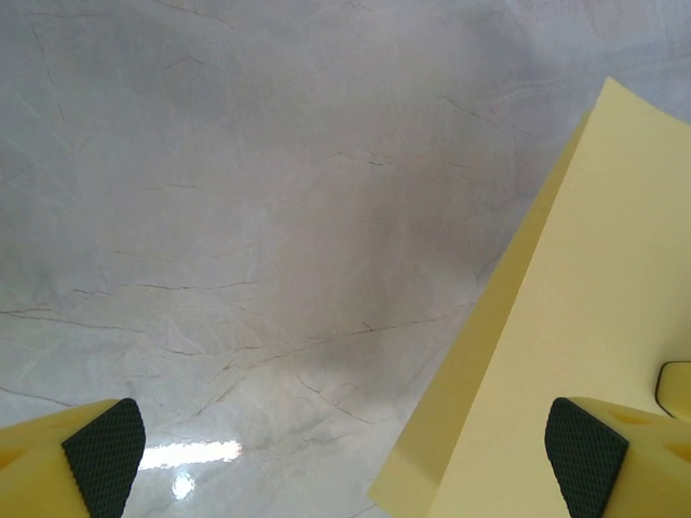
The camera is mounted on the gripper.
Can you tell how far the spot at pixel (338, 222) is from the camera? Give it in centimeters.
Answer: 18.7 cm.
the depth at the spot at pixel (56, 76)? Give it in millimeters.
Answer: 115 mm.
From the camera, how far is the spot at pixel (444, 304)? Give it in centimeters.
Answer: 24.7 cm.
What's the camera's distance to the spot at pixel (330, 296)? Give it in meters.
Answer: 0.190 m.
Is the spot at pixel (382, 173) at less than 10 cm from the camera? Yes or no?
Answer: No.
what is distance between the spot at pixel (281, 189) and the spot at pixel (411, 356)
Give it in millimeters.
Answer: 122 mm.
